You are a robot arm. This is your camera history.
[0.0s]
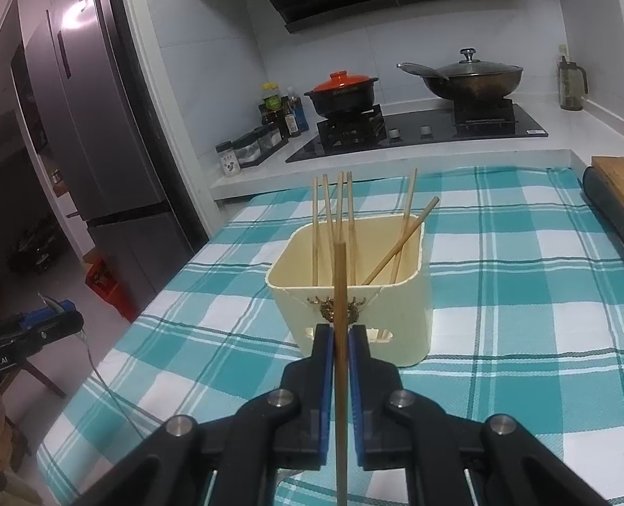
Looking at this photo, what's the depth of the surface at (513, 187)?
The camera's distance to the surface at (513, 187) comes out to 57.1 centimeters.
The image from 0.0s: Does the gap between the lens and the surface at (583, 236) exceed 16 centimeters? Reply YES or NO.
YES
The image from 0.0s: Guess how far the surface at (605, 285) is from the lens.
The surface at (605, 285) sits 30.3 centimeters from the camera.
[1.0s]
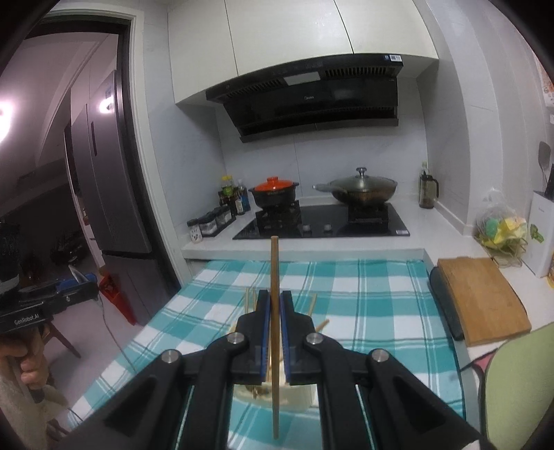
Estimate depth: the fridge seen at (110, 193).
The range from the camera to the fridge seen at (110, 193) is 92.1 centimeters.
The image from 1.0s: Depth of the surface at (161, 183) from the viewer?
Seen from the camera, the surface at (161, 183) lies at a depth of 83.1 centimeters.
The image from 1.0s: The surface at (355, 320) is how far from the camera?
Relative to the camera, the surface at (355, 320) sits at a depth of 47.2 centimeters.
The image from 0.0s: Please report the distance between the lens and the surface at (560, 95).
The distance between the lens and the surface at (560, 95) is 80.2 centimeters.
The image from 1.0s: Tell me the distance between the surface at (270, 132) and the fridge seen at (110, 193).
Measured in 3D, the distance from the surface at (270, 132) to the fridge seen at (110, 193) is 97.0 centimeters.
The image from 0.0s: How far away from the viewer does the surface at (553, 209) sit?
The scene depth at the surface at (553, 209) is 47.2 centimeters.
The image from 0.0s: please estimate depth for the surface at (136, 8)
By my estimate, the surface at (136, 8) is 64.8 centimeters from the camera.
